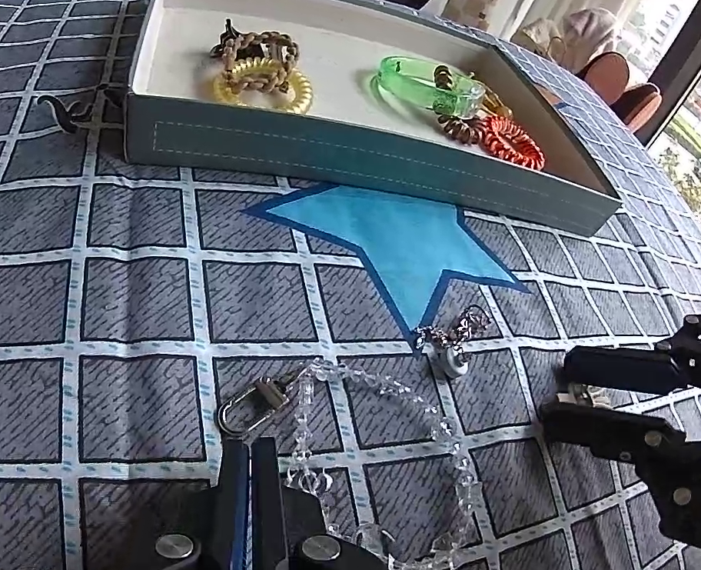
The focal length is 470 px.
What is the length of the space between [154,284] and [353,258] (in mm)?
82

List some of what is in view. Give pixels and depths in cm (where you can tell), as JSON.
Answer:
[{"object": "white pendant", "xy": [450, 343], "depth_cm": 18.9}, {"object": "green bangle", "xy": [425, 85]}, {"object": "metal clasp", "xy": [248, 409], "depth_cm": 14.1}, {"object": "clear bead chain", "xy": [402, 465]}, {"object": "teal tray", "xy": [364, 165], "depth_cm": 21.6}, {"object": "blue star", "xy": [402, 243], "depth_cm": 21.5}]

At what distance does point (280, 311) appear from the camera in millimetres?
167

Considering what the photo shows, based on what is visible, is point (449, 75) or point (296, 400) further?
point (449, 75)

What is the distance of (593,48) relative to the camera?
0.97m

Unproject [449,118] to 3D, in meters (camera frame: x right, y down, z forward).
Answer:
(0.067, -0.107, 0.291)

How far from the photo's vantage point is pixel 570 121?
460 mm

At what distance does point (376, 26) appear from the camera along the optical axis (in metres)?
0.36

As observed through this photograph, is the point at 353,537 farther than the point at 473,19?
No

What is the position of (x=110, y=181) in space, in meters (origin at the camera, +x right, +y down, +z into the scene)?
(-0.097, -0.045, 0.175)

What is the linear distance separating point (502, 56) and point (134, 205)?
0.36 metres

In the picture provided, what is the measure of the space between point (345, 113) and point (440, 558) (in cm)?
23.0

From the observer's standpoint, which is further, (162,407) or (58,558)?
(162,407)

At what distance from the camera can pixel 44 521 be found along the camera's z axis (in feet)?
0.32

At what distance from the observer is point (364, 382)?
0.16 m

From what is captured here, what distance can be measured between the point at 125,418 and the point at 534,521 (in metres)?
0.15

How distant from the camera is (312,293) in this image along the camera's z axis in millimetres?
178

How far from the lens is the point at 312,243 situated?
19.4cm
